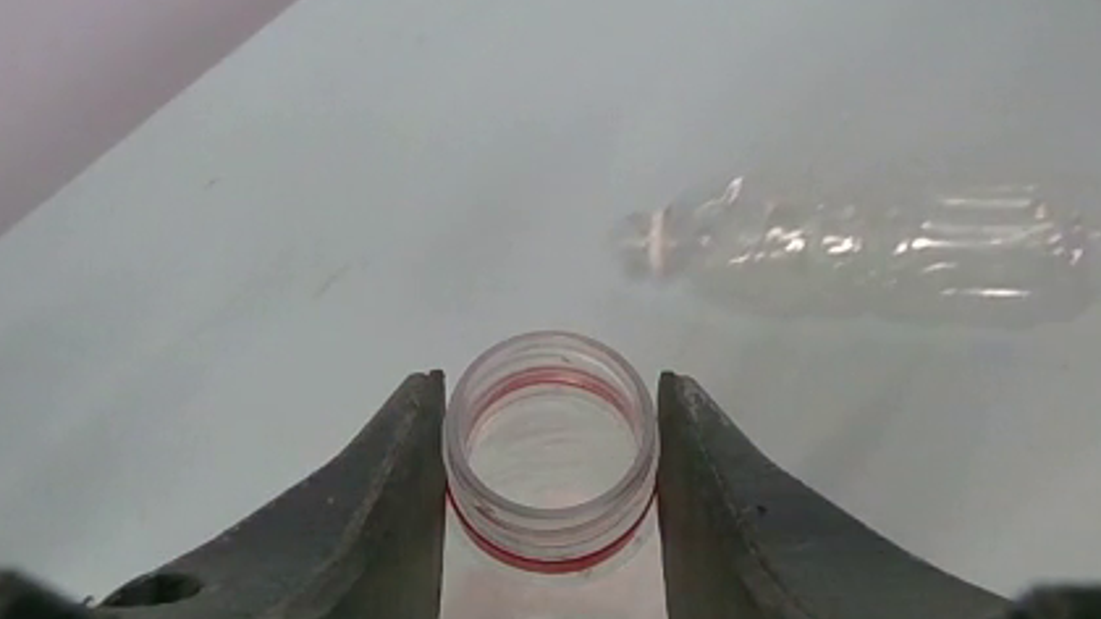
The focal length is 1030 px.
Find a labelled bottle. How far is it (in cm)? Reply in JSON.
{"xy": [989, 253], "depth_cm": 47.8}
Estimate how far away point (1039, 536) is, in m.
0.393
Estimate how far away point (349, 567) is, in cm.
8.2
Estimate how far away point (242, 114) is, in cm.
69.1
